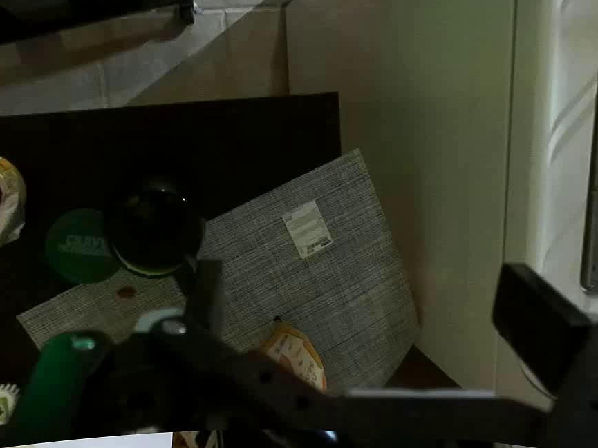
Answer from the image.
From where this photo was taken, how far away is the surface at [55, 270], in cm? A rough figure will do. 55 cm
Give me the direct distance from the surface at [62, 284] to the surface at [489, 417]. In cm, please. A rough figure will do. 56 cm
The surface at [62, 284] and the surface at [301, 62]: how much farther off is the second one, in cm? A rough figure will do. 61 cm
